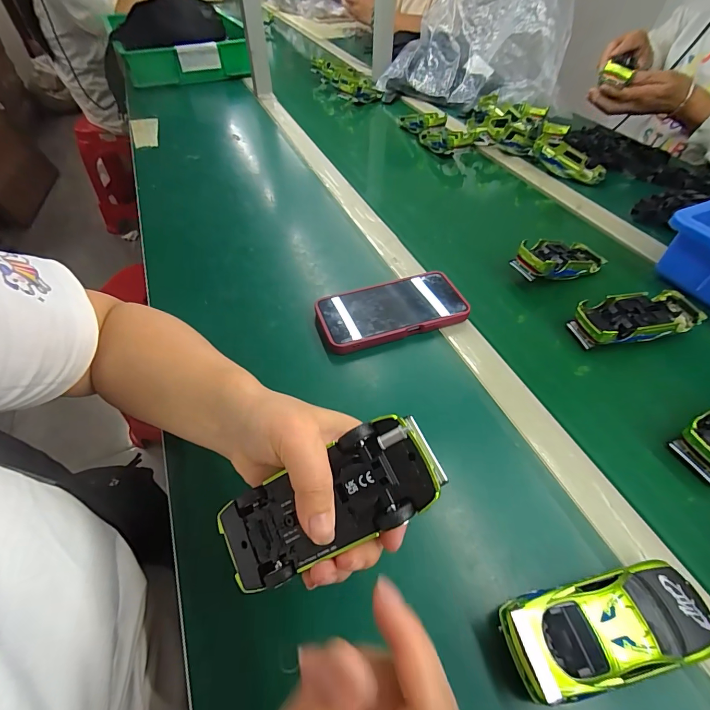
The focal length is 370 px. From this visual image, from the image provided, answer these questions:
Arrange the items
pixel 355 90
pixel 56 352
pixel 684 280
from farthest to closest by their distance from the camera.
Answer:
pixel 355 90 → pixel 684 280 → pixel 56 352

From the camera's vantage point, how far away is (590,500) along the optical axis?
0.30m

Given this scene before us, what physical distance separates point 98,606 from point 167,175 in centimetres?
66.5

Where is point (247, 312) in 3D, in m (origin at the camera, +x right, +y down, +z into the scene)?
(-0.126, -0.049, 0.431)

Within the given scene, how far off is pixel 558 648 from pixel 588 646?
0.053ft

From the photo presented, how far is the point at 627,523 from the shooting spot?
0.29m

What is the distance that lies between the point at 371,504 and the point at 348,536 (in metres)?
0.02

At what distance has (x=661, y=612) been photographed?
0.23 m

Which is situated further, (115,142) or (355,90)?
(115,142)

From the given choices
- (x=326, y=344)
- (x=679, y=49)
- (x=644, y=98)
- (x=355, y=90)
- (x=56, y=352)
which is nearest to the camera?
(x=56, y=352)

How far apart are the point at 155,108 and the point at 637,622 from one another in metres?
1.31

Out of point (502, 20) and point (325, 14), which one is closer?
point (502, 20)

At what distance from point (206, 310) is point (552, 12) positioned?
91.8 centimetres

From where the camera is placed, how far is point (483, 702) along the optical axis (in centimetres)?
22.8

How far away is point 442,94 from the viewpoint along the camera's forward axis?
0.88 metres

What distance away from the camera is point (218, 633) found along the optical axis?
26.8 centimetres

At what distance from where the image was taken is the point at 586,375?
0.42 m

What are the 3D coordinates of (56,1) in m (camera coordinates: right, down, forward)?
(-0.972, -1.148, 1.193)

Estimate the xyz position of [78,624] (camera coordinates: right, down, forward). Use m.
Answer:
(-0.170, 0.165, 0.227)

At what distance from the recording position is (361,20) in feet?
4.29

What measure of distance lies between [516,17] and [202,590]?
1.07 metres

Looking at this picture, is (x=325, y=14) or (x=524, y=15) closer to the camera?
(x=524, y=15)

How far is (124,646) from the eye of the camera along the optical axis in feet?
0.87
